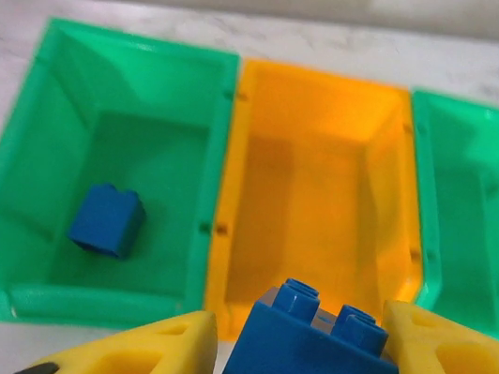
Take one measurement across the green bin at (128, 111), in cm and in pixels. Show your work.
True size: about 18.1 cm
Edge pixels: (82, 323), (125, 34)
Apparent size = sqrt((125 - 82)^2 + (323 - 34)^2) = 292 px
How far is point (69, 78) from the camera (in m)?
0.24
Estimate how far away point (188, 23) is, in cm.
34.3
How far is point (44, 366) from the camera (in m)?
0.06
